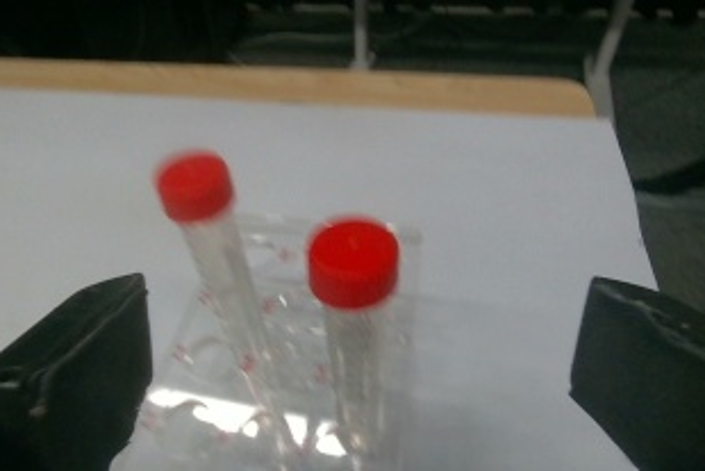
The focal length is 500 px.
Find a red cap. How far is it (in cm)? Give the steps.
Pixel: (353, 251)
Edge pixels: (353, 219), (353, 308)
Span in pixels = 308 − 219 = 89 px
True span ≈ 2.0 cm
Distance from the camera = focal length × true span / span in pixels = 500 × 2.0 / 89 = 11.2 cm
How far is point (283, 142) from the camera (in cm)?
36.8
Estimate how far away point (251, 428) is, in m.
0.215
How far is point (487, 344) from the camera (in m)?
0.236
